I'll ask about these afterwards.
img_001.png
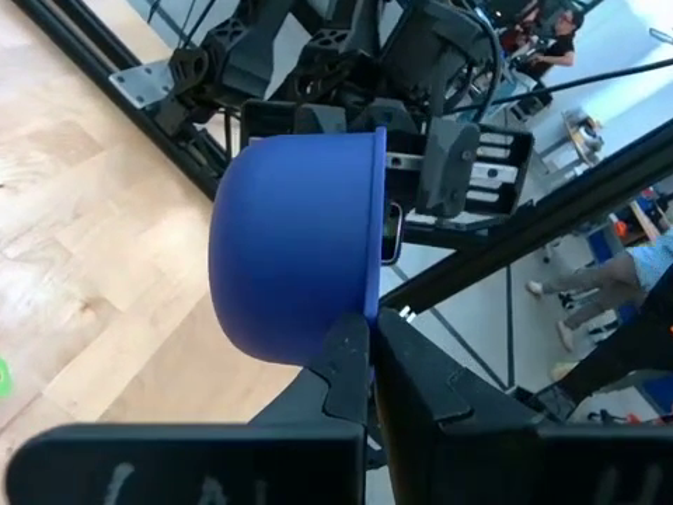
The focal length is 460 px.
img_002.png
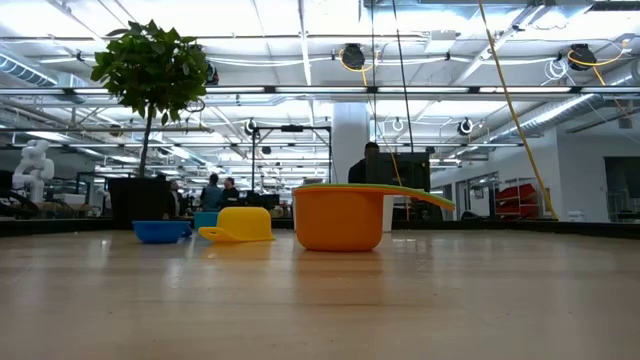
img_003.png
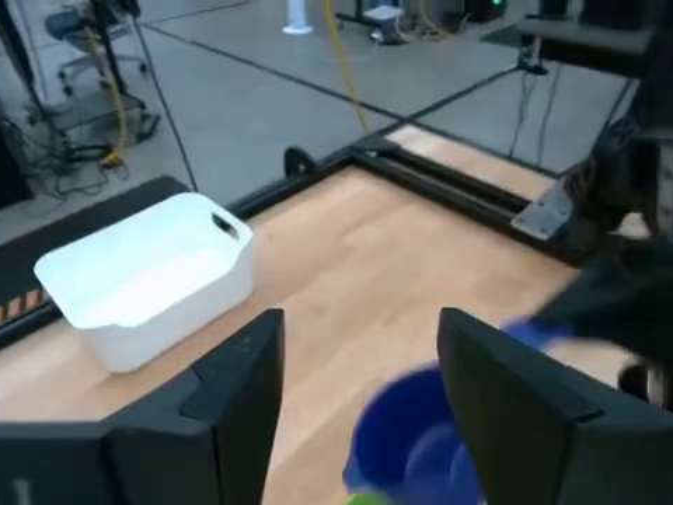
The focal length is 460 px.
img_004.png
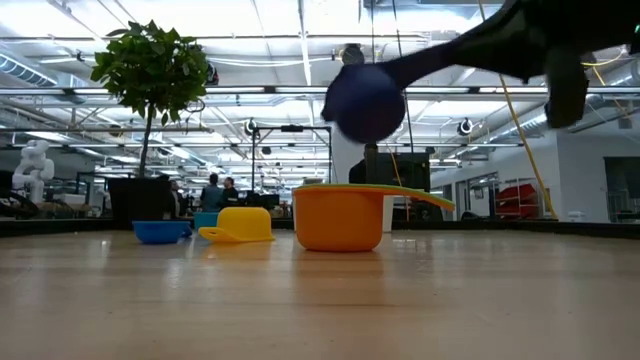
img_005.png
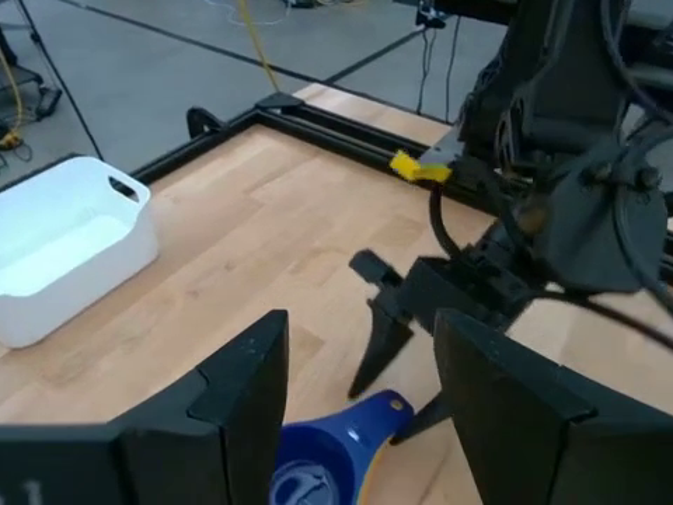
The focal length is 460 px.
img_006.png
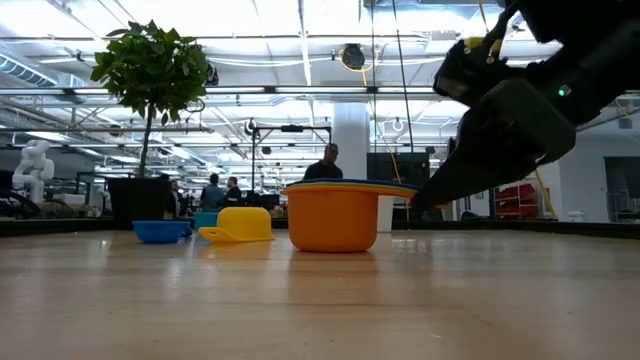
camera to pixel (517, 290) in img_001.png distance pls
The camera depth at pixel (517, 290) in img_001.png is 3808 mm.
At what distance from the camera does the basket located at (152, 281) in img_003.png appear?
The depth of the basket located at (152, 281) in img_003.png is 528 mm.
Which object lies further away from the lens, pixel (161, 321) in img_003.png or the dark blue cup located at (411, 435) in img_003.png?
Of pixel (161, 321) in img_003.png and the dark blue cup located at (411, 435) in img_003.png, the one farther from the camera is pixel (161, 321) in img_003.png.
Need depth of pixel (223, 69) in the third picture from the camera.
In camera coordinates, pixel (223, 69) in the third picture has a depth of 3639 mm.
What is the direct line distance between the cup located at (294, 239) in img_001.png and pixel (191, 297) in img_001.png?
Measured point to point, the cup located at (294, 239) in img_001.png and pixel (191, 297) in img_001.png are 397 mm apart.
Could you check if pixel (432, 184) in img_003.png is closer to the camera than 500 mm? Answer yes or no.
no
